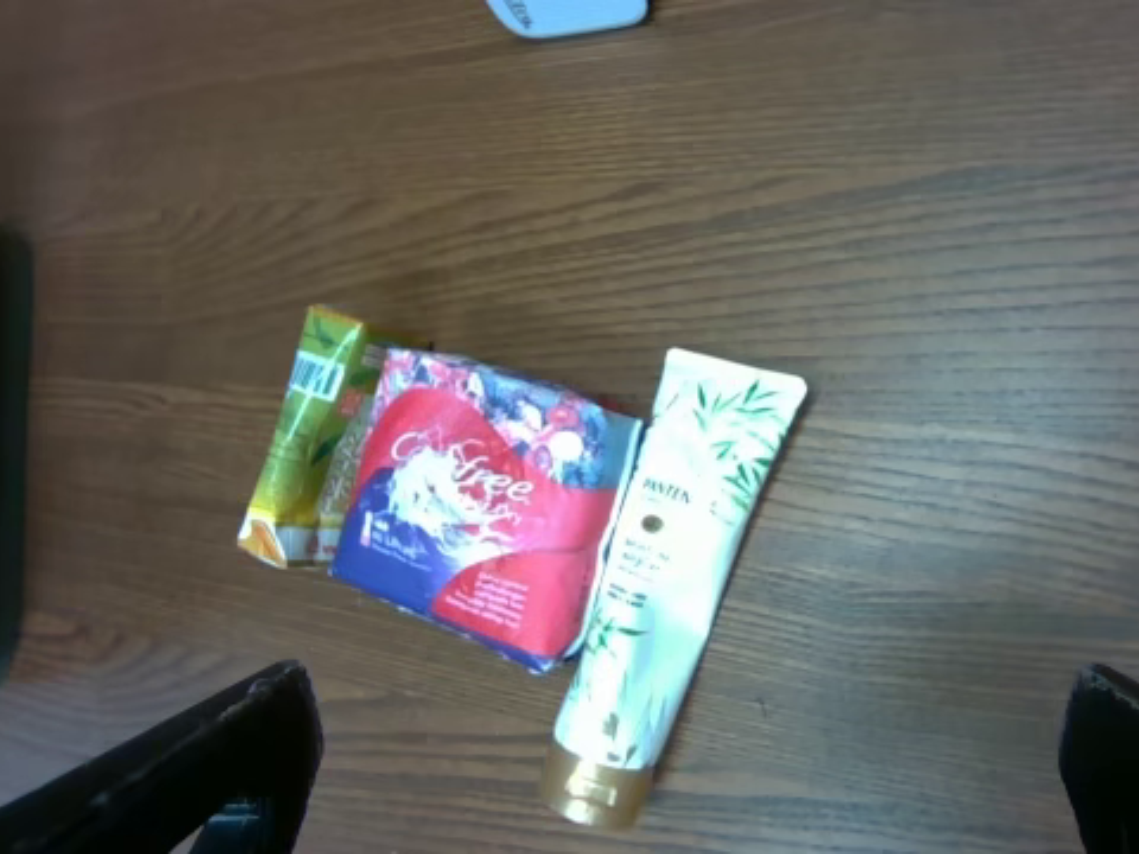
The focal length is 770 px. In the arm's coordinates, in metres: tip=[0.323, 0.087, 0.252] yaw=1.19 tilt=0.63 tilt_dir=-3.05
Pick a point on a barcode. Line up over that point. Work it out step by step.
Barcode: at (316, 371)
Going straight down, the gripper lands at: (872, 573)
Gap right in the picture ≈ -0.263 m
Gap up in the picture ≈ 0.095 m
Picture right, in the arm's axes = (cos(yaw), sin(yaw)) = (cos(1.19), sin(1.19)) = (0.372, 0.928)
Picture up, in the arm's axes = (-sin(yaw), cos(yaw)) = (-0.928, 0.372)
Move = gap right * picture right + gap up * picture up = -0.263 * (0.372, 0.928) + 0.095 * (-0.928, 0.372) = (-0.186, -0.209) m
Goal = tip + move = (0.323, 0.087) + (-0.186, -0.209) = (0.137, -0.122) m
Distance to move = sqrt((-0.186)^2 + (-0.209)^2) = 0.280 m
Lined up already (within 0.02 m)? 0.280 >= 0.02, so no
